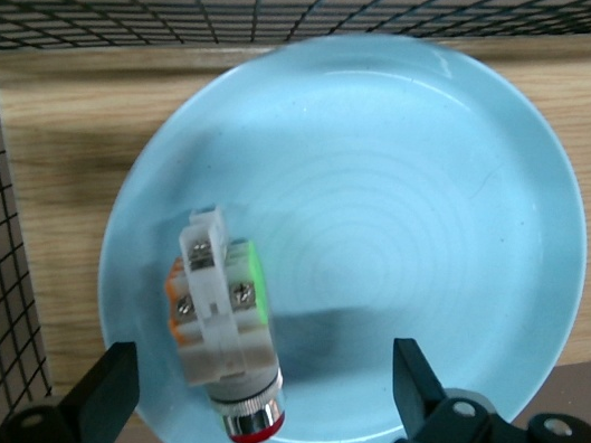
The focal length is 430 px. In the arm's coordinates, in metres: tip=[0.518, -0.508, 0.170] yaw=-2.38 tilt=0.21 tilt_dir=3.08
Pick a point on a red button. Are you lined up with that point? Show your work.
Red button: at (219, 322)
Where the gripper would land: (267, 350)
Gap right in the image ≈ -0.016 m
Gap up in the image ≈ 0.024 m
Image right, in the arm's axes = (cos(yaw), sin(yaw)) = (cos(-2.38), sin(-2.38)) = (-0.724, -0.690)
Image up, in the arm's axes = (-sin(yaw), cos(yaw)) = (0.690, -0.724)
Move = gap right · image right + gap up · image up = -0.016 · (-0.724, -0.690) + 0.024 · (0.690, -0.724) = (0.028, -0.006) m
Target = tip + move = (0.518, -0.508) + (0.028, -0.006) = (0.546, -0.514) m
Length of the move = √(0.028² + (-0.006)²) = 0.029 m
Lined up (within 0.02 m)? 0.029 ≥ 0.02, so no
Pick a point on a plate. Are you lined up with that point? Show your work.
Plate: at (415, 191)
Where the gripper would land: (267, 350)
Gap right in the image ≈ 0.062 m
Gap up in the image ≈ 0.055 m
Image right, in the arm's axes = (cos(yaw), sin(yaw)) = (cos(-2.38), sin(-2.38)) = (-0.724, -0.690)
Image up, in the arm's axes = (-sin(yaw), cos(yaw)) = (0.690, -0.724)
Move = gap right · image right + gap up · image up = 0.062 · (-0.724, -0.690) + 0.055 · (0.690, -0.724) = (-0.007, -0.083) m
Target = tip + move = (0.518, -0.508) + (-0.007, -0.083) = (0.511, -0.591) m
Length of the move = √((-0.007)² + (-0.083)²) = 0.083 m
Lined up (within 0.02 m)? 0.083 ≥ 0.02, so no
